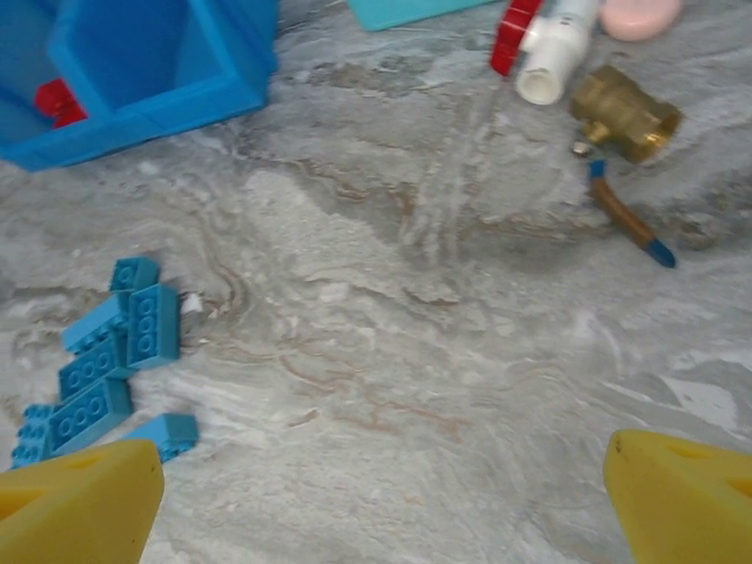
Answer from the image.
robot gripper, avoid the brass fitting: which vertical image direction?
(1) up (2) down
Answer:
(2)
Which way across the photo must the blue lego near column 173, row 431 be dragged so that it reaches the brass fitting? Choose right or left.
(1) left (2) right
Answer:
(2)
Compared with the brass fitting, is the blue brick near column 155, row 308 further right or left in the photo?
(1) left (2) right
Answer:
(1)
